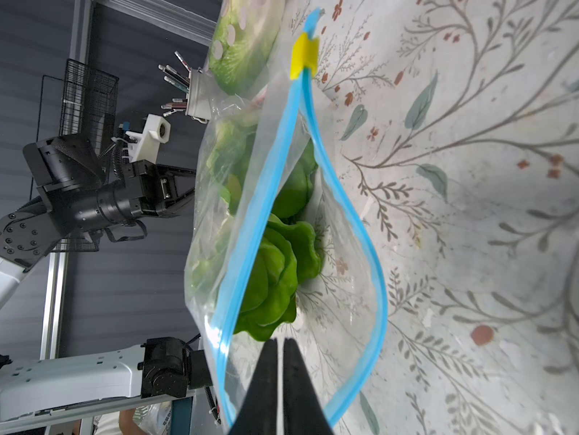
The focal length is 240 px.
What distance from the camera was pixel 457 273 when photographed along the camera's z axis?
12.9 cm

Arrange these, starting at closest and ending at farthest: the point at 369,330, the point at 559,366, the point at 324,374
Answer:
the point at 559,366, the point at 369,330, the point at 324,374

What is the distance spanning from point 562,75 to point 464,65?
1.70 inches

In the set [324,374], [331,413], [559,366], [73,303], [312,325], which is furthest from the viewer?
[73,303]

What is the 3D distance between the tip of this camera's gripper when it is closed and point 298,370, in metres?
0.019

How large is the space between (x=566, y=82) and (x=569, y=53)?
1.1 centimetres

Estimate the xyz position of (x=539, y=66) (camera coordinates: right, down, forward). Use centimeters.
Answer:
(10.6, -5.9, 10.6)

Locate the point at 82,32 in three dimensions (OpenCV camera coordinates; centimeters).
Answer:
(-50.4, -42.1, 56.8)

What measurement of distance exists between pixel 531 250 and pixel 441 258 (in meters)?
0.037

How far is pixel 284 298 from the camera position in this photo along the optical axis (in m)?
0.216

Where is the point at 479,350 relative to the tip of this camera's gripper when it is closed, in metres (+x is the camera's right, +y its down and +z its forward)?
(0.092, 0.009, 0.023)

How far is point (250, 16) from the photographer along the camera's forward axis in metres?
0.337

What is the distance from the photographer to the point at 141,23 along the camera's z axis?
0.632 meters

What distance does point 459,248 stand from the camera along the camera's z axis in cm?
12.9

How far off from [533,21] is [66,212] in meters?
0.462

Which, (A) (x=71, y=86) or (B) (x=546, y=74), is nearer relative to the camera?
(B) (x=546, y=74)

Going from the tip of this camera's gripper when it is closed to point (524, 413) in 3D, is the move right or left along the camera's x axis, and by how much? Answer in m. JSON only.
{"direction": "right", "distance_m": 0.098}

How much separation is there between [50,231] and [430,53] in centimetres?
44.0

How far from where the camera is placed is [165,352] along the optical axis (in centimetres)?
44.3

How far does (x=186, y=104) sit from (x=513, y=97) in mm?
544

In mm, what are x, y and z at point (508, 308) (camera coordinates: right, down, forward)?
(96, 37, 110)

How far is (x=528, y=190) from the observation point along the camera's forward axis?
0.107 meters

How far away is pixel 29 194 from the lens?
558 mm

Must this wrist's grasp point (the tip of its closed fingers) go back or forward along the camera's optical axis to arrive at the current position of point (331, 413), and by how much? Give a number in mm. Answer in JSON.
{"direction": "back", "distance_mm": 33}

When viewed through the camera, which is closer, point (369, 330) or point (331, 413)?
point (331, 413)

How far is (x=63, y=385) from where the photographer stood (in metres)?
0.358

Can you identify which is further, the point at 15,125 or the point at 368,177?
the point at 15,125
